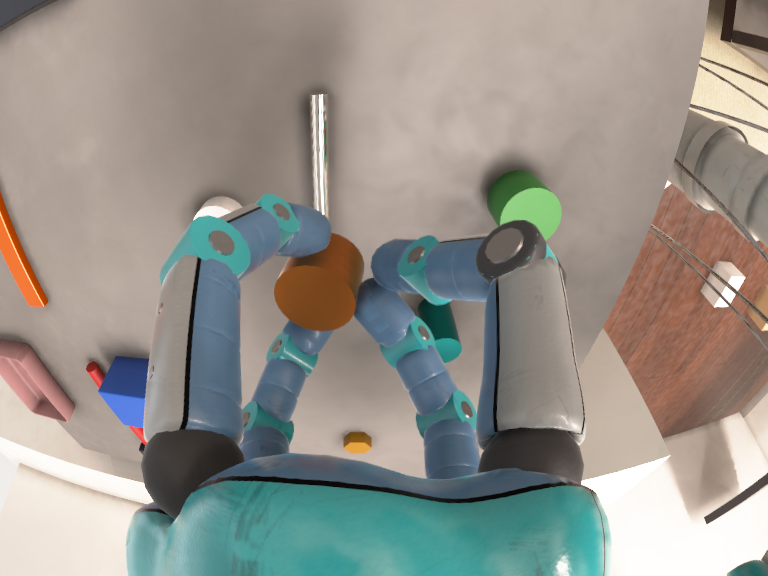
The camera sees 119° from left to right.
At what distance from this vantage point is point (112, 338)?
29.1 cm

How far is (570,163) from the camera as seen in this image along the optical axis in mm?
210

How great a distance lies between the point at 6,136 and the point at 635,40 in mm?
443

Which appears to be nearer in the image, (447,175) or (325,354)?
(447,175)

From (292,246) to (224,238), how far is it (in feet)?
0.104

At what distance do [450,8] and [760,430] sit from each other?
15.074ft

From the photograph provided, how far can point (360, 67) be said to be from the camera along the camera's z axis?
173 mm

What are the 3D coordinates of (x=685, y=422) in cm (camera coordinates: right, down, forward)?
(259.8, 115.9, 230.8)

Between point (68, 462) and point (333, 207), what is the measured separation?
739 mm

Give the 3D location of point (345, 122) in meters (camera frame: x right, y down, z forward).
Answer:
(-0.021, -0.092, 0.192)

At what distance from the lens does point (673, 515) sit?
6.109 ft

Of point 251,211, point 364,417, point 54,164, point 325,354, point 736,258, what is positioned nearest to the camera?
point 251,211

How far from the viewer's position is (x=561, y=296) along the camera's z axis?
2.40 inches

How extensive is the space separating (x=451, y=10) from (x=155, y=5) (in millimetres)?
163

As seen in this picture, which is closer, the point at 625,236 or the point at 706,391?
the point at 625,236

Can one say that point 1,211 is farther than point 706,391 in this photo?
No

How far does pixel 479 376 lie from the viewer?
13.36 inches

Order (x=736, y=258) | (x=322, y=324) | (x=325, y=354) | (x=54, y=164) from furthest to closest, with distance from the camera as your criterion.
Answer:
(x=736, y=258) → (x=325, y=354) → (x=54, y=164) → (x=322, y=324)

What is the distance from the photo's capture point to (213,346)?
0.173 feet

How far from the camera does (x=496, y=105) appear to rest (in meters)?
0.188

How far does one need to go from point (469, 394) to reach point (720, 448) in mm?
3878

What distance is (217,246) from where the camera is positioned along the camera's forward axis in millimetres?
66

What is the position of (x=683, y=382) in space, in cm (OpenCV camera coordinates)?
(199.4, 62.9, 185.2)
